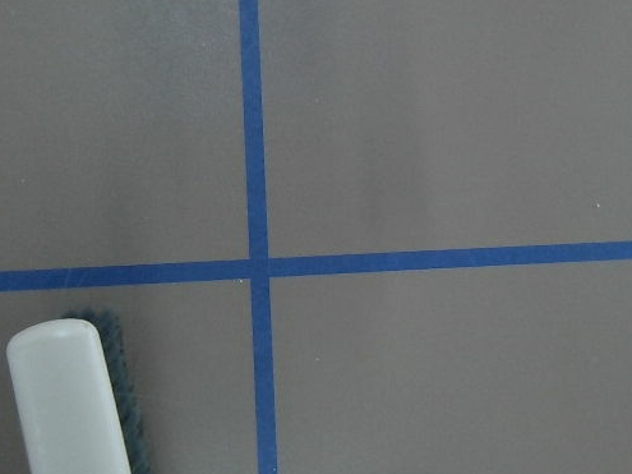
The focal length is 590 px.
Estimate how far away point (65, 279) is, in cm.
29.2
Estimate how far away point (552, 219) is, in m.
0.314
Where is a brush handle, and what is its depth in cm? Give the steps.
Pixel: (70, 427)
Opposite edges: (28, 458), (121, 437)
Span in the image = sqrt((121 - 28)**2 + (458 - 437)**2) = 95 px
Real span ~ 3.8 cm
Depth = focal length * real span / span in the image = 590 * 3.8 / 95 = 23.6 cm
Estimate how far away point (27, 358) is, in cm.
23.8
